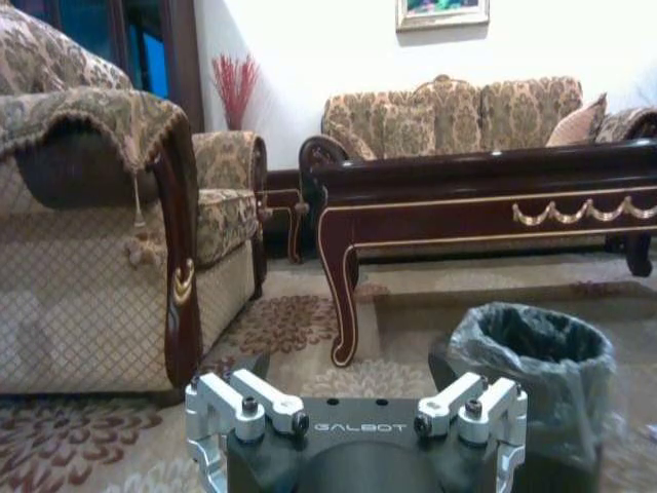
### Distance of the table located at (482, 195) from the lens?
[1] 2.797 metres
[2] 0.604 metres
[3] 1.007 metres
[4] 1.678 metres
[3] 1.007 metres

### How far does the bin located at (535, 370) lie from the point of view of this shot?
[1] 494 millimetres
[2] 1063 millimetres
[1] 494 millimetres

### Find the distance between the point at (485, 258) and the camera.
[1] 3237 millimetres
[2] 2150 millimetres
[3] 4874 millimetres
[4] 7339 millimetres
[2] 2150 millimetres

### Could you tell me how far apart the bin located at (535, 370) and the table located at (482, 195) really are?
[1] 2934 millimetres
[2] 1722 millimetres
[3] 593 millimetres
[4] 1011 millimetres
[3] 593 millimetres

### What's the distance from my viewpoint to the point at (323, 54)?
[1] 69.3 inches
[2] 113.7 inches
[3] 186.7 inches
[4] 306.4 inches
[2] 113.7 inches

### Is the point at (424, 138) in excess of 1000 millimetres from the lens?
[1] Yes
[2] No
[1] Yes

